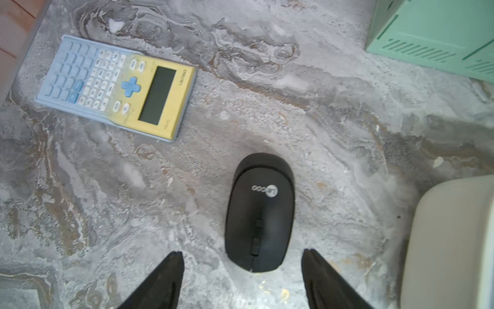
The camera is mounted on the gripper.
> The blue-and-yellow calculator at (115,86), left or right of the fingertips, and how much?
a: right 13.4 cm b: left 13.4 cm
b
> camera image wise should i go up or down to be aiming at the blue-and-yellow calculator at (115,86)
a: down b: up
b
